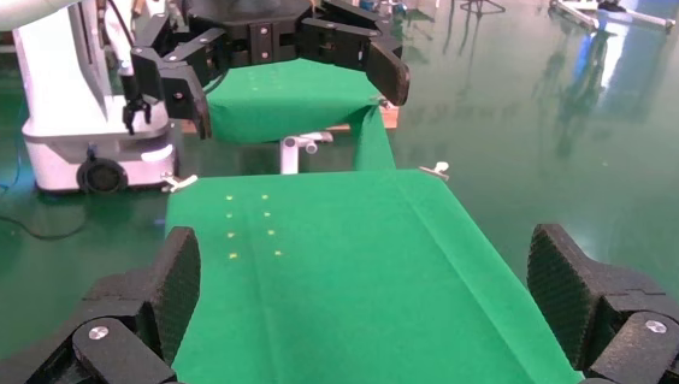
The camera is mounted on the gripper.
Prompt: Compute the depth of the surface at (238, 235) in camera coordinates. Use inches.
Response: Along the camera's viewing axis, the surface at (238, 235) is 38.6 in out.

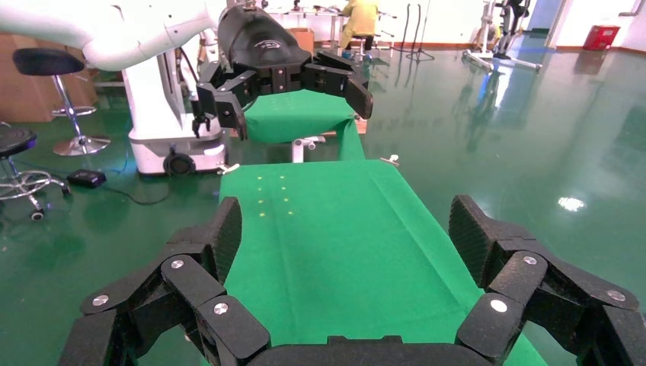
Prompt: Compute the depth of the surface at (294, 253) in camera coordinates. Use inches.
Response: Along the camera's viewing axis, the surface at (294, 253) is 31.9 in out.

